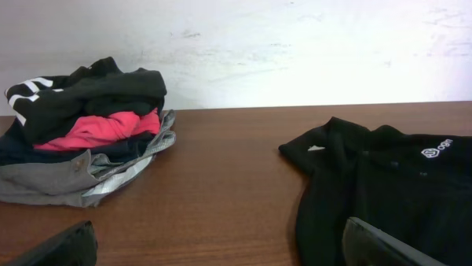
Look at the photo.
The along-axis distance from the fingertips to the black fabric at (100, 91) works out to 0.294 meters.
With respect to the fingers, the black fabric at (100, 91) is located on the left.
